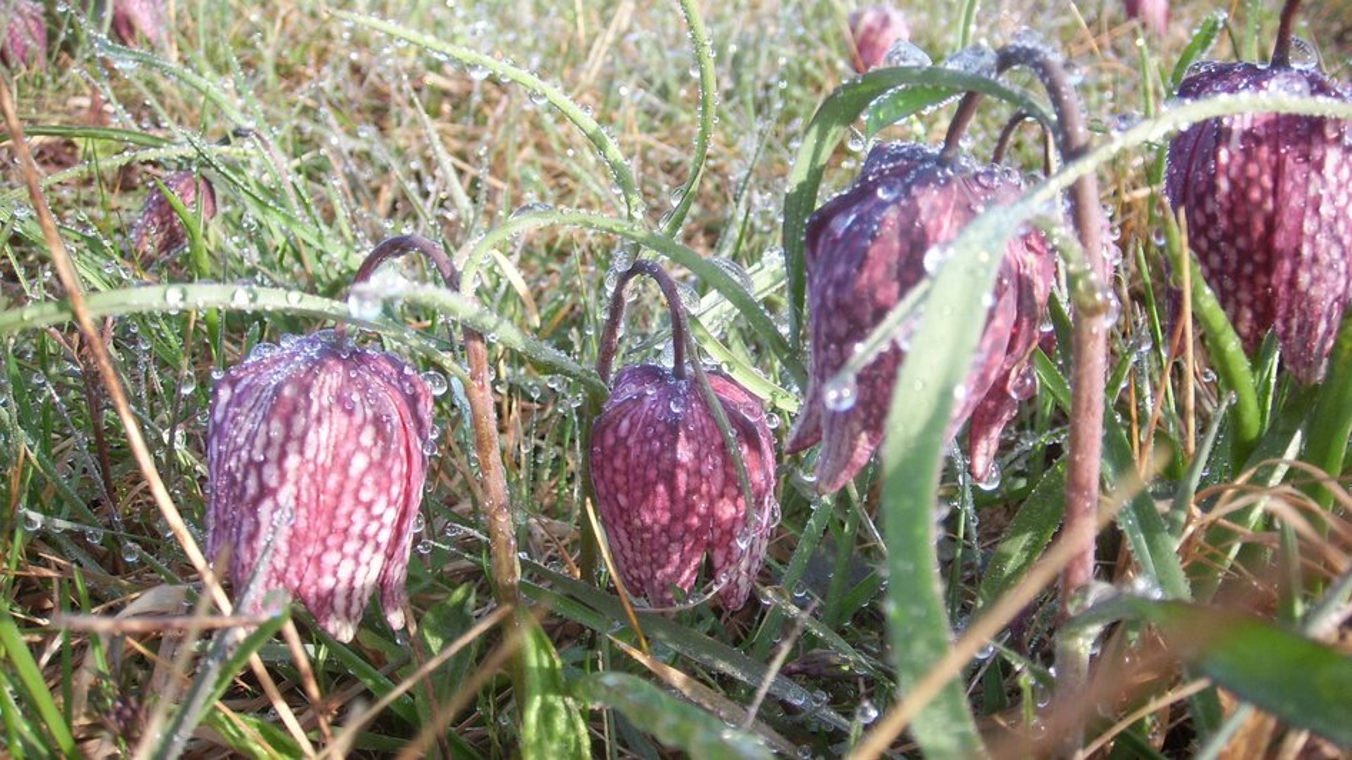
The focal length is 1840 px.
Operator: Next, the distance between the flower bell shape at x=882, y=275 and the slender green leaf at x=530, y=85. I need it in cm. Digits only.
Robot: 6.4
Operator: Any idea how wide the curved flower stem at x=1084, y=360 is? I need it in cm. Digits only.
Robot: 0.3
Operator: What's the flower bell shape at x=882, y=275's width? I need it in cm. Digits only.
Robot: 2.7
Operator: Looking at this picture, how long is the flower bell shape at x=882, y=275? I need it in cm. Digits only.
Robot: 4.1
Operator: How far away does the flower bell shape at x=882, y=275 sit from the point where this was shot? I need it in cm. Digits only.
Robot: 20.9
